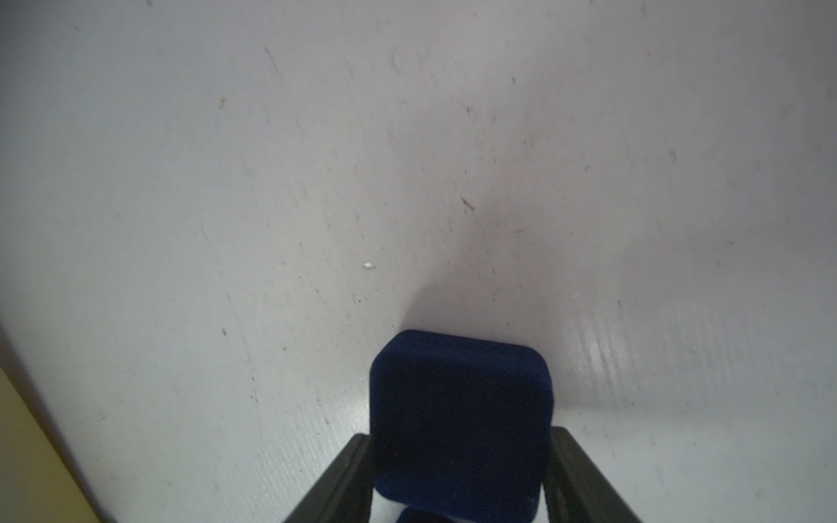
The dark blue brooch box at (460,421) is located 1.1 cm from the end effector's fingertips.
